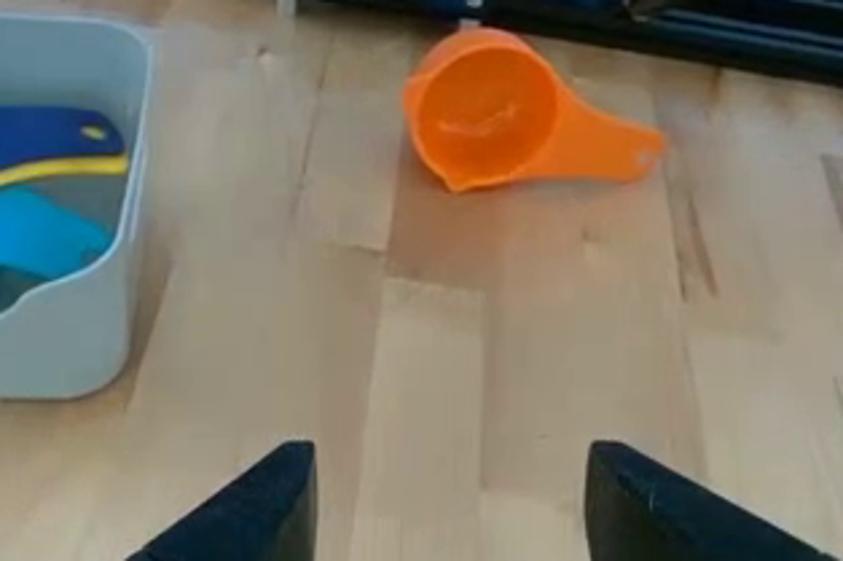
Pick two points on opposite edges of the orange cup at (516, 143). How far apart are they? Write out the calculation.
True size ≈ 6.4 cm
Edge pixels: (485, 189), (561, 79)
Size in pixels = √((561 - 485)² + (189 - 79)²) = 134 px
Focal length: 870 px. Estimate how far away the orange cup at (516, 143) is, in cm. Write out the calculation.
Distance = focal length · true size / size in pixels = 870 · 6.4 / 134 = 41.6 cm
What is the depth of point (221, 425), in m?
0.342
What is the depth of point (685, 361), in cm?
39.0
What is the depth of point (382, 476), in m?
0.337
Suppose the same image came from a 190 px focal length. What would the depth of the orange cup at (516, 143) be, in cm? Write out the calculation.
Distance = focal length · true size / size in pixels = 190 · 6.4 / 134 = 9.1 cm
